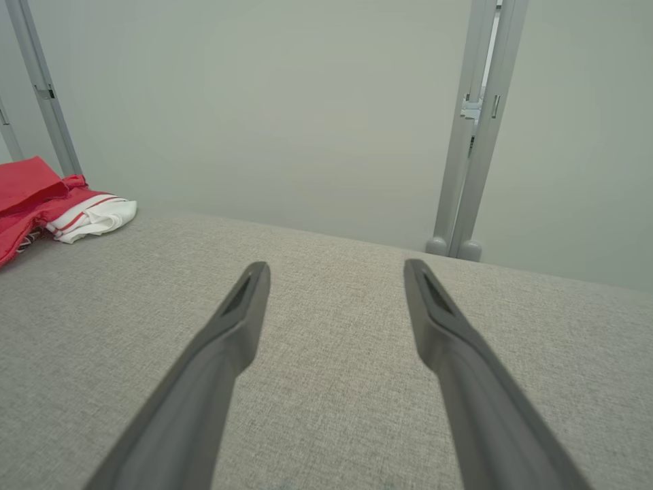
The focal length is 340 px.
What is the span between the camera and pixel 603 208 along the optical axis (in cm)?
56.6

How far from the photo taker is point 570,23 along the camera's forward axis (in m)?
0.471

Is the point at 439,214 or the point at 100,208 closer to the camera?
the point at 100,208

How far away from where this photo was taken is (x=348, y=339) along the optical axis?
0.238 m

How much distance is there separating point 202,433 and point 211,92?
760 millimetres

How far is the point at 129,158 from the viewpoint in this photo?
0.854 meters

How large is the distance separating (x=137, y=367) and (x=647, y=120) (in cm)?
72.6

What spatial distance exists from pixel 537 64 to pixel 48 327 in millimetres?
689

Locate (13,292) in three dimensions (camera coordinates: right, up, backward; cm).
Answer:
(-27.7, -4.3, -28.4)

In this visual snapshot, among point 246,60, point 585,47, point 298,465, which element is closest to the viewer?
point 298,465

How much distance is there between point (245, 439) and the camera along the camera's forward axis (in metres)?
0.174

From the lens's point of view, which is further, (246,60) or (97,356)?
(246,60)

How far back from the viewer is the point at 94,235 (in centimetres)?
38.5

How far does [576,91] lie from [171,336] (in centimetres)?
64.3

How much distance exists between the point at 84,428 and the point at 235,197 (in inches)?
26.27

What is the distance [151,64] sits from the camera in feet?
2.332

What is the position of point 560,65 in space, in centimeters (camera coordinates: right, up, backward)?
(35.8, 27.4, -49.9)

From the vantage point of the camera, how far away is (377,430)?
0.179 metres

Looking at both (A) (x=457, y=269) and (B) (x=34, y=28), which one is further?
(B) (x=34, y=28)

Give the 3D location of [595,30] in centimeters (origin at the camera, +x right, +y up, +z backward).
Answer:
(39.1, 31.2, -46.5)

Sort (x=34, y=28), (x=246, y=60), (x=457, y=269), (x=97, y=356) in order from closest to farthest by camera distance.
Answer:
1. (x=97, y=356)
2. (x=457, y=269)
3. (x=246, y=60)
4. (x=34, y=28)

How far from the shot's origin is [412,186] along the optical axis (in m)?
0.652

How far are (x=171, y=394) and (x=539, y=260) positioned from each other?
0.730m
